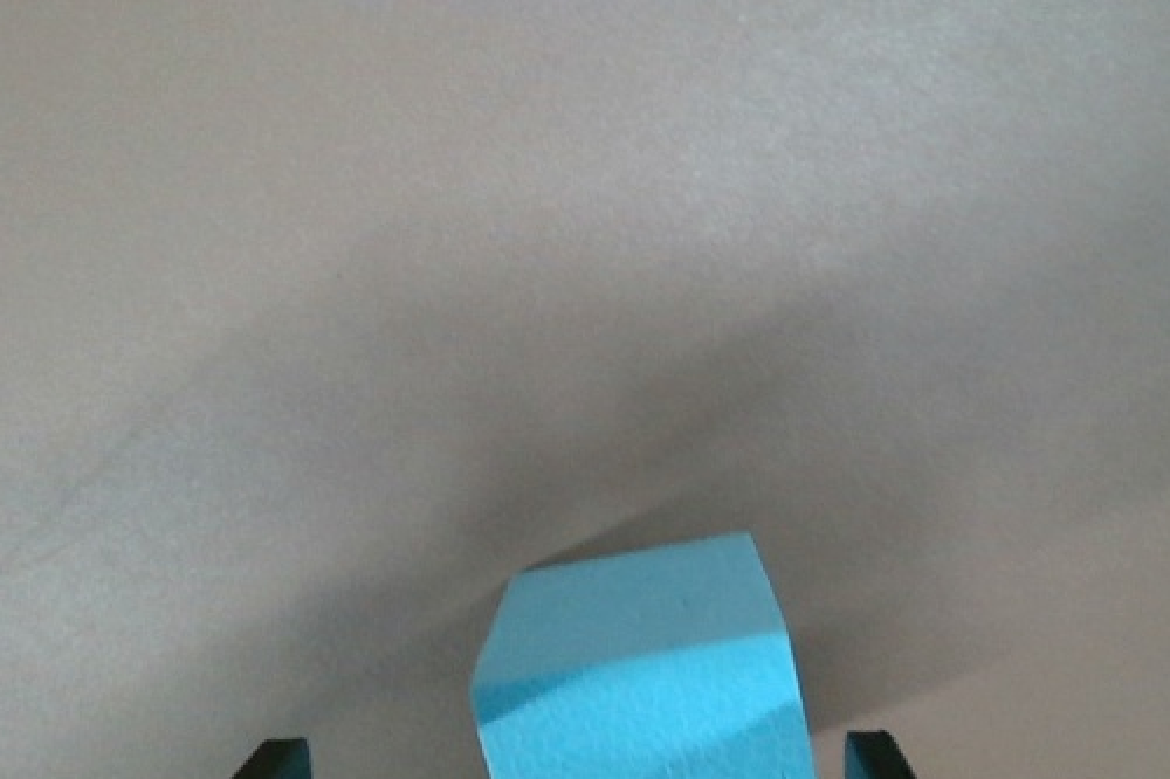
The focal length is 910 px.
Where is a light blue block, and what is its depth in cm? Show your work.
Pixel: (632, 691)
Endpoints: (492, 777), (802, 721)
Apparent size = sqrt((802 - 492)^2 + (777 - 721)^2) = 315 px
Physical size ≈ 5.8 cm
Distance = focal length * physical size / apparent size = 910 * 5.8 / 315 = 16.8 cm
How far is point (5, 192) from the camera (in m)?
0.209
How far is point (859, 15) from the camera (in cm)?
19.6
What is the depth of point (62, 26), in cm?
20.1
